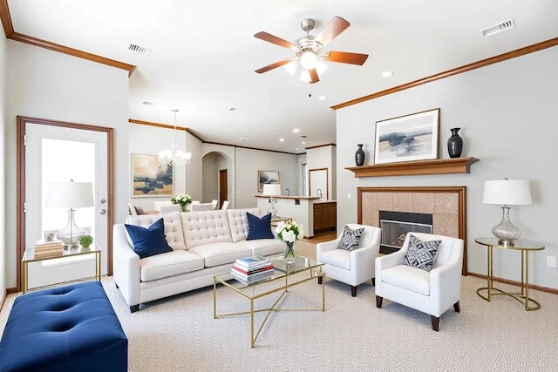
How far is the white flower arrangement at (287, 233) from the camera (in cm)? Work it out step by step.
Endpoints: (275, 231), (302, 231)
Physical size ≈ 28.9 cm
Size in pixels = 302 − 275 = 27 px
Focal length ≈ 280 px
Distance = focal length × physical size / size in pixels = 280 × 28.9 / 27 = 299.7 cm
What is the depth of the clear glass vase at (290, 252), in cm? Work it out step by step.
Endpoints: (289, 242), (289, 264)
Physical size ≈ 23.9 cm
Size in pixels = 264 − 242 = 22 px
Distance = focal length × physical size / size in pixels = 280 × 23.9 / 22 = 304.2 cm
